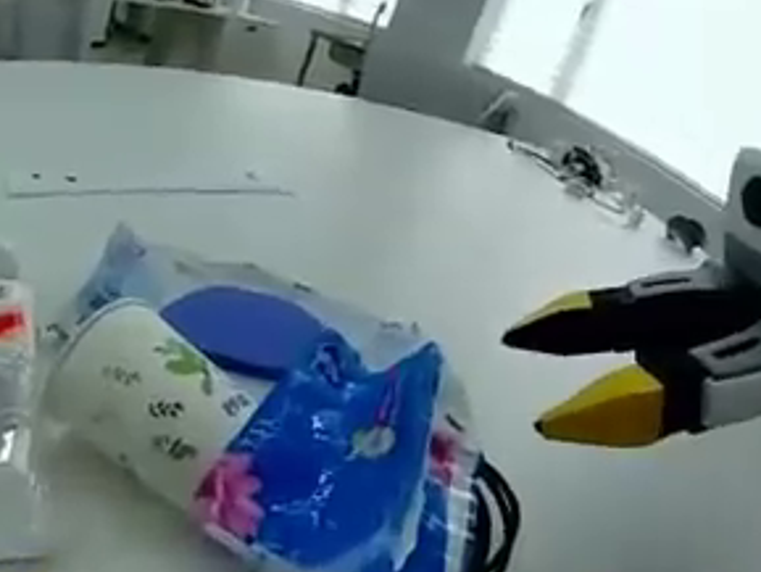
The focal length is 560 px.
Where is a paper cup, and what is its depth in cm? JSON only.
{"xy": [130, 383], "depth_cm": 19.6}
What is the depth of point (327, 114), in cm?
96.0
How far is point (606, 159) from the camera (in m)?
1.686
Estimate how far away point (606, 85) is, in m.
2.120
